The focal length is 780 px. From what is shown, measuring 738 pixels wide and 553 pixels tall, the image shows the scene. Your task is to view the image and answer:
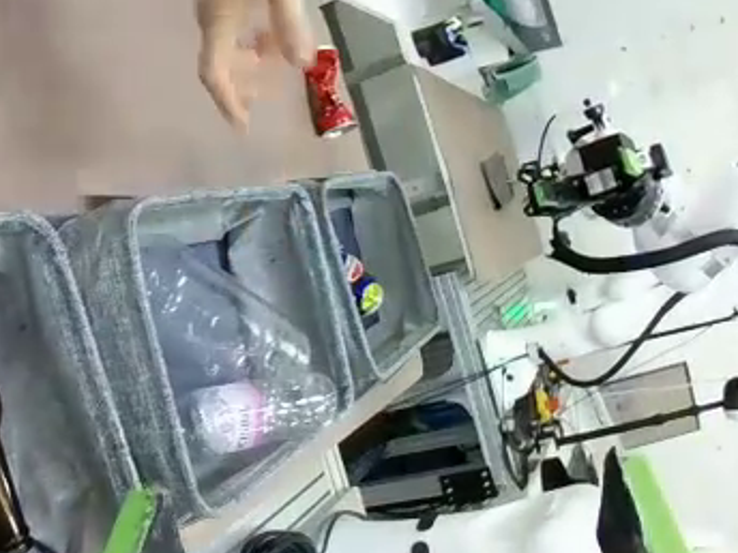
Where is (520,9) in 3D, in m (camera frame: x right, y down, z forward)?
(0.513, -0.864, 2.420)

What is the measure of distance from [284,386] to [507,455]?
1476 mm

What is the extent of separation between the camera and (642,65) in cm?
318.5

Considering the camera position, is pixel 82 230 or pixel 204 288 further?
pixel 204 288

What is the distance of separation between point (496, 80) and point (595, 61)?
68.9 cm

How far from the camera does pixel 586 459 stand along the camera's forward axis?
2.495 m

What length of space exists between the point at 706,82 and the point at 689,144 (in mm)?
281

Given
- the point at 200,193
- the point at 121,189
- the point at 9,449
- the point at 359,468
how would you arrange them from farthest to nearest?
1. the point at 359,468
2. the point at 121,189
3. the point at 200,193
4. the point at 9,449

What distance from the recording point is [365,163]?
1179 millimetres

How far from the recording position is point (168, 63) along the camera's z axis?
74.2 cm

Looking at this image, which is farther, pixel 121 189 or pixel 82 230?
pixel 121 189

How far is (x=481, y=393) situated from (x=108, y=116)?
1.550 meters

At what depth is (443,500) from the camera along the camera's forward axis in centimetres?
210.8

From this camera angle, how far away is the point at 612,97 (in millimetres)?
3256

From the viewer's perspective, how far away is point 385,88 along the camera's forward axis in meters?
2.100

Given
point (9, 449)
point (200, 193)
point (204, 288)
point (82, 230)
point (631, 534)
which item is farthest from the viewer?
point (204, 288)

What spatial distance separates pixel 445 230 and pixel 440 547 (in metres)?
1.233

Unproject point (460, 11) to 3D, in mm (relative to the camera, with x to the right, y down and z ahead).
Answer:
(286, -781, 2217)

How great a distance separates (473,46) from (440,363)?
103.6 centimetres

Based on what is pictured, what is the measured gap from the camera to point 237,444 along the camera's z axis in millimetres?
637

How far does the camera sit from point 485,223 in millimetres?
2254

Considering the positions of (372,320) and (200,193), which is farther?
(372,320)

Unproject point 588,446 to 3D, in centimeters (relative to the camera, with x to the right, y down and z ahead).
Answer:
(76.8, 57.7, 257.3)
